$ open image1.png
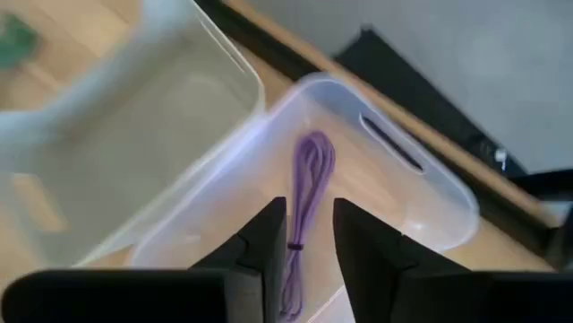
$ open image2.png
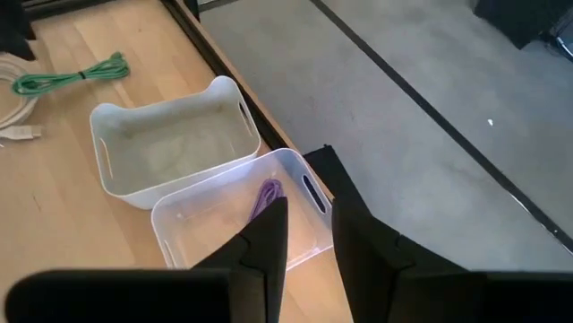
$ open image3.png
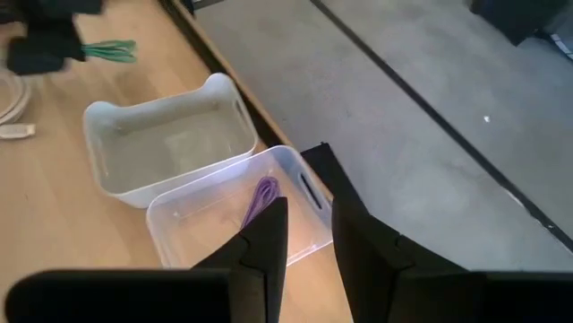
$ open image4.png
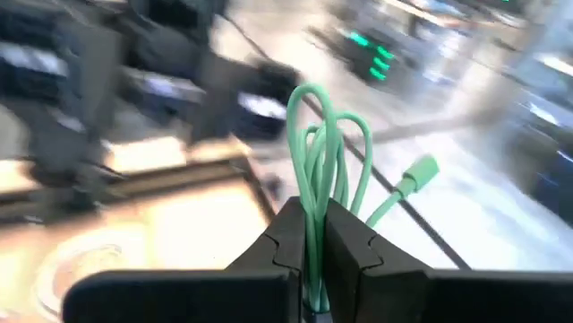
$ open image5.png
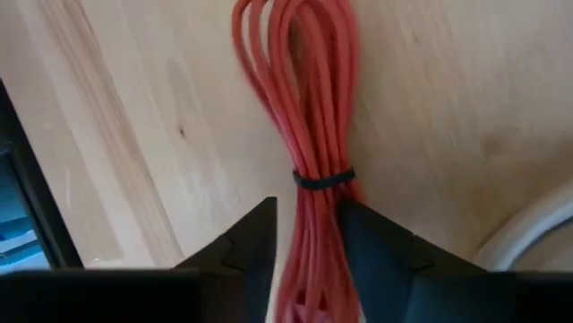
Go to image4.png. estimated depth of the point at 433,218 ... 190.0 cm
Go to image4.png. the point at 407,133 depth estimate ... 270.0 cm
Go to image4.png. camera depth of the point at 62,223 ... 55.0 cm
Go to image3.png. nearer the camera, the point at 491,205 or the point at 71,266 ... The point at 71,266
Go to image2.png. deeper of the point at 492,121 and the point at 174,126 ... The point at 492,121
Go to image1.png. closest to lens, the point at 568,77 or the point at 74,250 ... The point at 74,250
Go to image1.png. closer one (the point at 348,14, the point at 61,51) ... The point at 61,51
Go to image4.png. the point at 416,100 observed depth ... 329.9 cm
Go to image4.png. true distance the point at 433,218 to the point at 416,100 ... 183.3 cm
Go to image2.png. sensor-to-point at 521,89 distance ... 191.3 cm
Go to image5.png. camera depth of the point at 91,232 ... 16.6 cm
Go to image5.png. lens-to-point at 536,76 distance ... 7.6 cm
